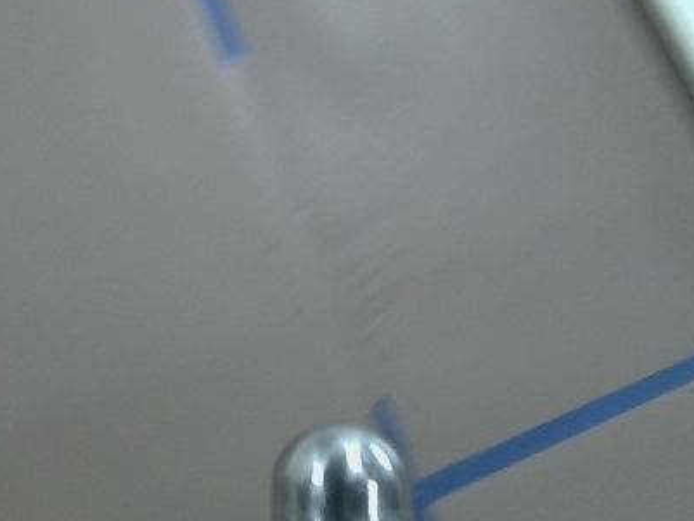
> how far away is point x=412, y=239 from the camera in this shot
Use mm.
Approximately 339 mm
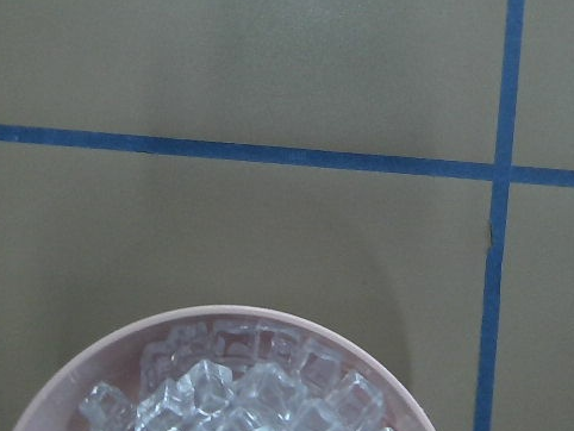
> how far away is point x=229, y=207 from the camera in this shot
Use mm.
Approximately 329 mm
